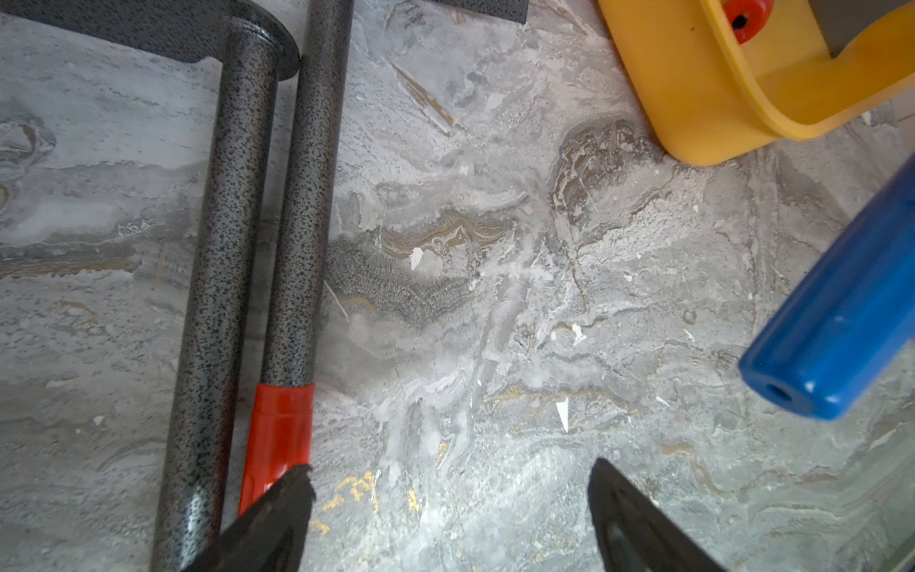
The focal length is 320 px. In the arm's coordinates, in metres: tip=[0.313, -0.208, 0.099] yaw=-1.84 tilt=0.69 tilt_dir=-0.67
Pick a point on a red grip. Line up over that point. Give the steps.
Red grip: pixel (281, 418)
Going straight down, the gripper lands at: (403, 415)
Error right in the picture ≈ -0.056 m
Error up in the picture ≈ 0.006 m
Picture right, in the arm's axes = (cos(yaw), sin(yaw)) = (cos(-1.84), sin(-1.84)) = (-0.266, -0.964)
Picture up, in the arm's axes = (-sin(yaw), cos(yaw)) = (0.964, -0.266)
Move = error right · picture right + error up · picture up = -0.056 · (-0.266, -0.964) + 0.006 · (0.964, -0.266) = (0.021, 0.052) m
Goal = tip + move = (0.313, -0.208) + (0.021, 0.052) = (0.334, -0.156) m
Length of the move = √(0.021² + 0.052²) = 0.056 m
Lined up already (within 0.02 m)? 0.056 ≥ 0.02, so no
